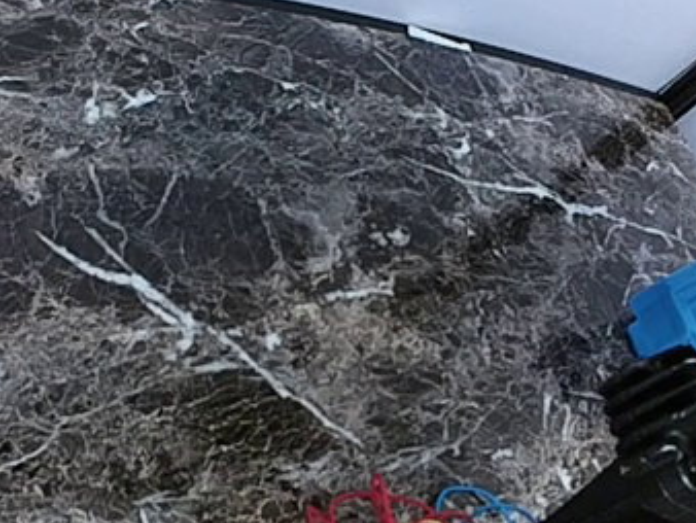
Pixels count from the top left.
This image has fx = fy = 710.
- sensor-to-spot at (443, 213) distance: 42.1 cm
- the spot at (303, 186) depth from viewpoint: 37.4 cm
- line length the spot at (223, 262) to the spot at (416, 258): 11.7 cm
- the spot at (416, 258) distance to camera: 39.1 cm
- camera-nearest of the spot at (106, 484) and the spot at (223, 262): the spot at (106, 484)
